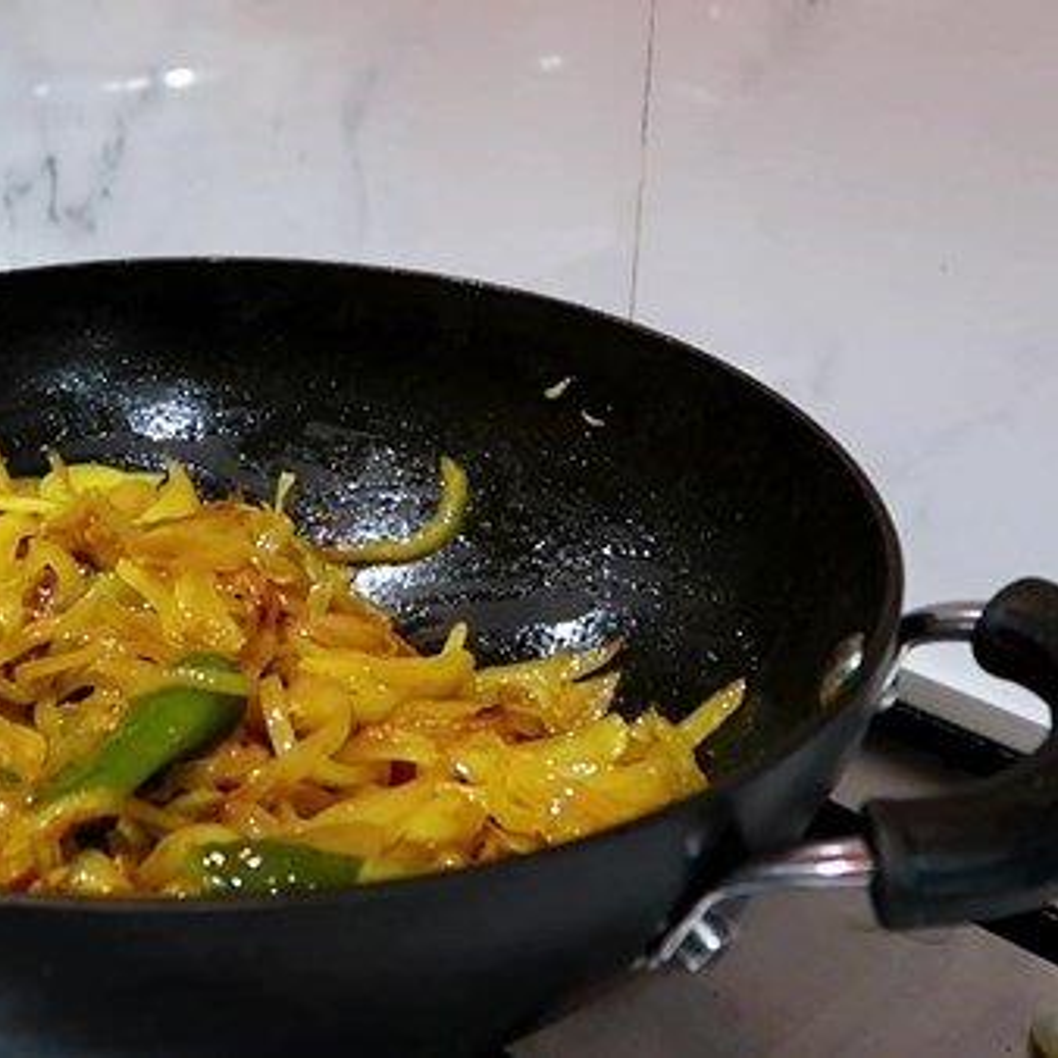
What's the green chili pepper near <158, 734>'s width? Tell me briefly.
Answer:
I'd say 14 millimetres.
